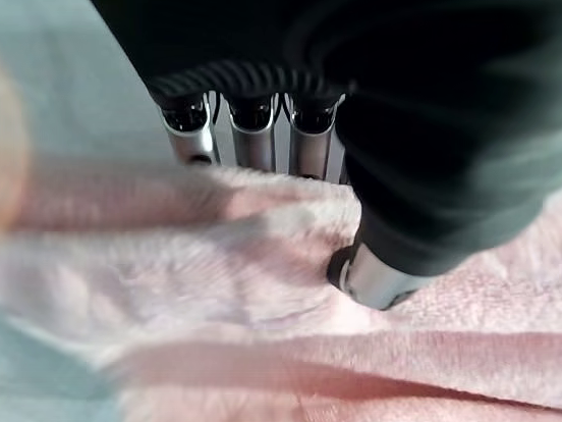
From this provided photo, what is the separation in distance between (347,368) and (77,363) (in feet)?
0.643

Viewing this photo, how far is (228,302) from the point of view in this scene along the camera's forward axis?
0.495 ft

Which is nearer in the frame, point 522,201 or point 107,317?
point 522,201

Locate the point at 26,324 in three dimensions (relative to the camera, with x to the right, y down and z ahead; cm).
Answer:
(-12.7, 5.7, 15.9)

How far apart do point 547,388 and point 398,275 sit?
0.092 metres

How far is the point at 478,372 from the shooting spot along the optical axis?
11.8 cm

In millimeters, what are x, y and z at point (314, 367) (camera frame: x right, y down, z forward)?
(16, 77, 152)

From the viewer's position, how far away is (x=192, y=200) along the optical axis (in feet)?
0.486

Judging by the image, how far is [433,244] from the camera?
0.070 metres

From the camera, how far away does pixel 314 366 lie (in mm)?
152

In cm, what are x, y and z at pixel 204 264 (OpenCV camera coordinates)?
(-3.5, 2.4, 14.2)

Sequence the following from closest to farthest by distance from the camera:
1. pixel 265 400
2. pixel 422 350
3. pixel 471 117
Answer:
1. pixel 471 117
2. pixel 422 350
3. pixel 265 400

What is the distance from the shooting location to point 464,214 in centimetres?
6.2

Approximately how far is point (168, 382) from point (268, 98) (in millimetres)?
155

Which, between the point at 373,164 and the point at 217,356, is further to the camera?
the point at 217,356

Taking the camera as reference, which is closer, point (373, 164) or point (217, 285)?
point (373, 164)

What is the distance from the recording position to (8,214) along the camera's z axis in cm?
16.2

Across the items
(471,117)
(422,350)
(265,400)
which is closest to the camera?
(471,117)

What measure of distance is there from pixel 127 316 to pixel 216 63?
13.6 cm

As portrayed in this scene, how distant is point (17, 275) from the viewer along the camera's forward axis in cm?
15.0

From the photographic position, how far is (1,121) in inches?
9.12

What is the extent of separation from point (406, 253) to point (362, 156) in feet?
0.091

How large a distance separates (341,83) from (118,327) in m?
0.162
